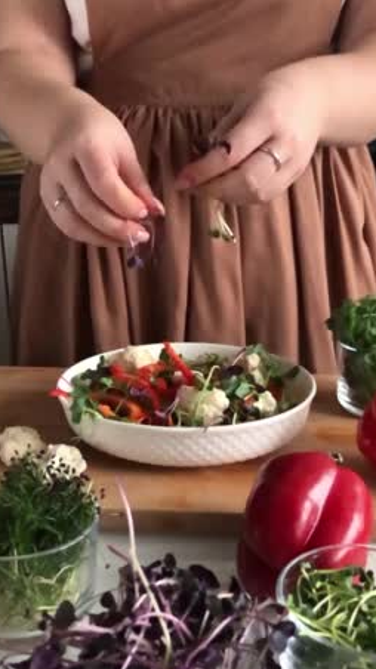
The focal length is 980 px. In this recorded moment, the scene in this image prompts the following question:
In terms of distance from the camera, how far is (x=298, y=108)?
0.78 metres

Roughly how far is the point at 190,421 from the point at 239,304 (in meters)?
0.23

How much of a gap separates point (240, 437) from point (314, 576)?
0.76 ft

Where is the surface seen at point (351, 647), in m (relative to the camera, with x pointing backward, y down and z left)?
(-0.44, 0.14, -0.07)

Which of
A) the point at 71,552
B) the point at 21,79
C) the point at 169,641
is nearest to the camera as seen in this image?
the point at 169,641

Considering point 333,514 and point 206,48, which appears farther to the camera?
point 206,48

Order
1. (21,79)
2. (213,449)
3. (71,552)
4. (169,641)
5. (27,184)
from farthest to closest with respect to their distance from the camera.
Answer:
(27,184), (21,79), (213,449), (71,552), (169,641)

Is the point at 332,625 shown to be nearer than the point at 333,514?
Yes

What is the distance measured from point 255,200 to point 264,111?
0.25 ft

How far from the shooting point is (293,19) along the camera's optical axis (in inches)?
36.1

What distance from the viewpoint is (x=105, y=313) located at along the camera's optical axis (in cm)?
95

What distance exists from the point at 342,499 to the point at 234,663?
0.18m

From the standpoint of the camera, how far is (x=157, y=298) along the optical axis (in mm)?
954

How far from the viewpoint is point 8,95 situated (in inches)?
34.6

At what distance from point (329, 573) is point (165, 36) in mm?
598

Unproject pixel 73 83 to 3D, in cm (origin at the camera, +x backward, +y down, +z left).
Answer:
(-95, -24, 11)

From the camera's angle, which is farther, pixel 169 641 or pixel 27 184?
pixel 27 184

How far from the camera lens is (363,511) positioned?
586 millimetres

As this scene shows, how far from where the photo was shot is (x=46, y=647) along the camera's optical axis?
41cm

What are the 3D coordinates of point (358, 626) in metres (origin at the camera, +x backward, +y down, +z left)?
(-0.45, 0.13, -0.08)

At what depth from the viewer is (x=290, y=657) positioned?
1.52 feet

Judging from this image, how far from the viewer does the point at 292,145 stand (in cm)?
78

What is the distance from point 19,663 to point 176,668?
0.07m
